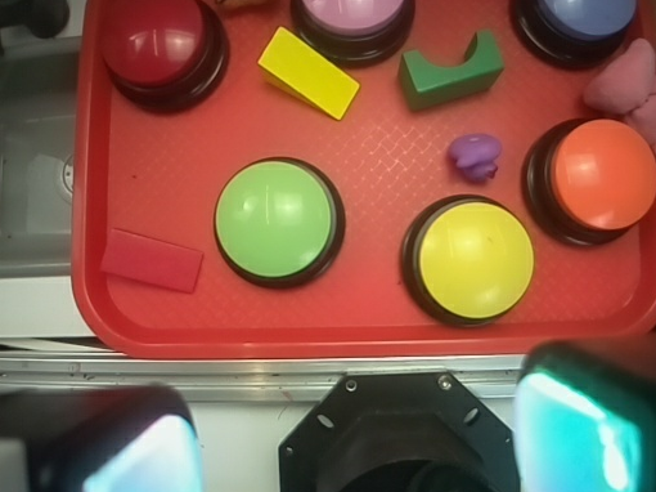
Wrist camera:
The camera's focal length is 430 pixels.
> If the photo were flipped vertically, which side would the small dark green block near 452,74 be on, left or right?
right
> After rotating this photo by 180 degrees, is the small dark green block near 452,74 to the right or left of the green button near 277,218?
left
